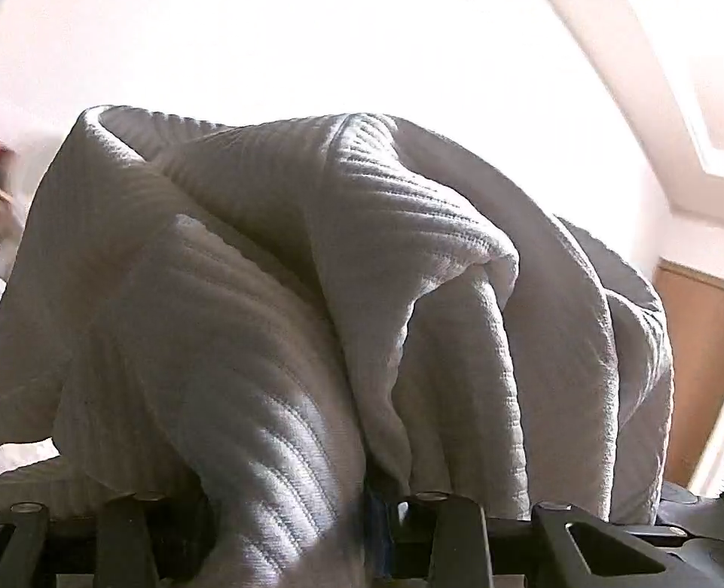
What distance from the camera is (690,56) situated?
2.072 m

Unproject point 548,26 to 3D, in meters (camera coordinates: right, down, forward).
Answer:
(0.809, -1.128, 2.098)

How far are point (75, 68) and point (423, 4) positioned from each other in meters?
1.094

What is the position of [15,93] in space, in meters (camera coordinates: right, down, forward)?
(-0.683, -0.425, 0.933)

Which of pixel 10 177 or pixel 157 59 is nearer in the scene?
pixel 10 177

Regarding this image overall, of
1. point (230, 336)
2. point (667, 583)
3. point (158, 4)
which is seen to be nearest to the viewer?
point (667, 583)

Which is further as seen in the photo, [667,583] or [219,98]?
[219,98]

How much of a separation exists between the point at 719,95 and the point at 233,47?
7.464ft

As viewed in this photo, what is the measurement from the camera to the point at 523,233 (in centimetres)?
14.1

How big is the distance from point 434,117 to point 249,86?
0.687 meters

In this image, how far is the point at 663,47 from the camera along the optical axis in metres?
2.119

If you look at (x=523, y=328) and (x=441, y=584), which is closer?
(x=441, y=584)

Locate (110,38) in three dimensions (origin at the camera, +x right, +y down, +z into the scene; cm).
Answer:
(-52.4, -56.8, 104.5)

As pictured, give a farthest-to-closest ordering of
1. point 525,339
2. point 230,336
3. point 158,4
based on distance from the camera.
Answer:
point 158,4 > point 525,339 > point 230,336

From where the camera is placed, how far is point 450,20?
1718mm

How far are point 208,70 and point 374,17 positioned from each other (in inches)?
22.10

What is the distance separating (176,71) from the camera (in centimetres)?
116.9

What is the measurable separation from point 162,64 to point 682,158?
2.866 meters

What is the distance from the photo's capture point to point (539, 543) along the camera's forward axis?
87 mm

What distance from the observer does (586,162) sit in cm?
250.4

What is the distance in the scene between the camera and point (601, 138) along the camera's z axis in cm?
256.7

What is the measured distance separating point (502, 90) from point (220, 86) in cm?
114.7

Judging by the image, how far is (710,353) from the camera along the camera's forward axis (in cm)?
305.3
